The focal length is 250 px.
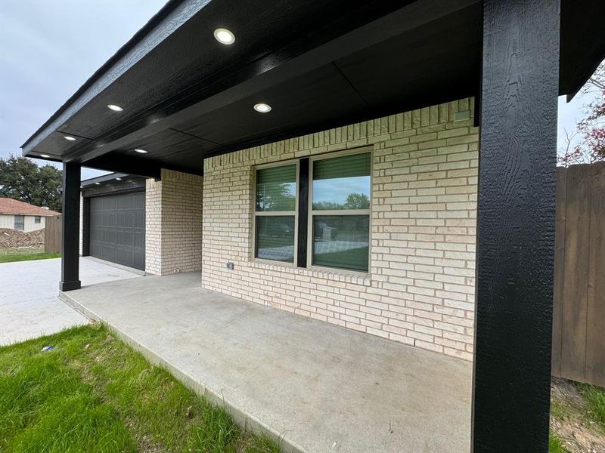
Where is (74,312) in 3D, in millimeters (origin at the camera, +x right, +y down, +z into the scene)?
(-3347, 1260, 3738)

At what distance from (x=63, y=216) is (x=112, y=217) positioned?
12.0 ft

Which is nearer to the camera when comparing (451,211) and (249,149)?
(451,211)

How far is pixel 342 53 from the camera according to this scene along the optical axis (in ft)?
5.19

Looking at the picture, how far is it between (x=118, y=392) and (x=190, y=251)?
4.67 meters

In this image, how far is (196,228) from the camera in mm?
6477

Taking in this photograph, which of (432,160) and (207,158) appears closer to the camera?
(432,160)

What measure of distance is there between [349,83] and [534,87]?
165cm

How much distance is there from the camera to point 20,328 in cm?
312

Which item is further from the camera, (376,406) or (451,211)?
(451,211)

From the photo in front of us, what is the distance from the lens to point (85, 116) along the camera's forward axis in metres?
2.89

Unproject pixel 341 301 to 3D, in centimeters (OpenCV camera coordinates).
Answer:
(47, 90, 305)

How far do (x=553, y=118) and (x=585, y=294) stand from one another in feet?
6.66

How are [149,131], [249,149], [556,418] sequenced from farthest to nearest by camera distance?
[249,149], [149,131], [556,418]

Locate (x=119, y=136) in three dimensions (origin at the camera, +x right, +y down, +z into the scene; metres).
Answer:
(-2.34, -1.16, 3.26)

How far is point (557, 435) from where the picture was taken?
1567mm

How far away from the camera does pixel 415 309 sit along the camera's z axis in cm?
259

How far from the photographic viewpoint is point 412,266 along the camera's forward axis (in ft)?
8.59

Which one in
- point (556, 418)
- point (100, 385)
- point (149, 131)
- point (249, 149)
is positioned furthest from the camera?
point (249, 149)

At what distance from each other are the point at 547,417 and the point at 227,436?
1624 mm

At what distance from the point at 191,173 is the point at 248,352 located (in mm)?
5176

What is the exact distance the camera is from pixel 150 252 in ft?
19.7

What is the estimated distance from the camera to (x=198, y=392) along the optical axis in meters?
1.94
